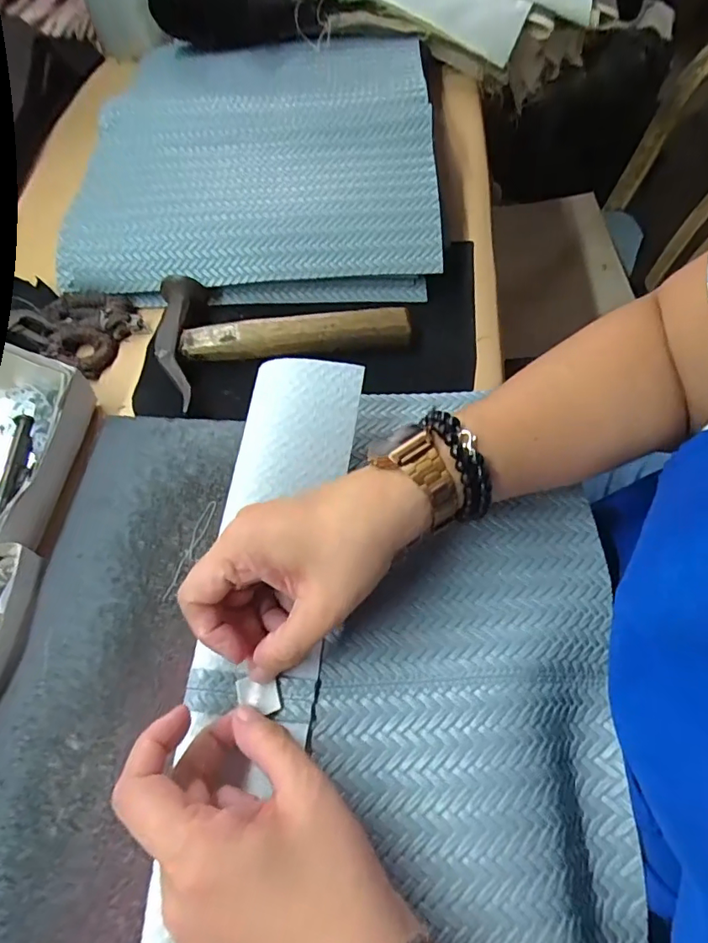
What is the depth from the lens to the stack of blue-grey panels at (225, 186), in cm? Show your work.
Edges: (65, 215), (441, 213)
Real size parallel to the image plane ≈ 37.5 cm
Size in the image = √((441 - 65)² + (215 - 213)²) = 376 px
Focal length ≈ 520 px
Depth = focal length × real size / size in the image = 520 × 37.5 / 376 = 51.9 cm
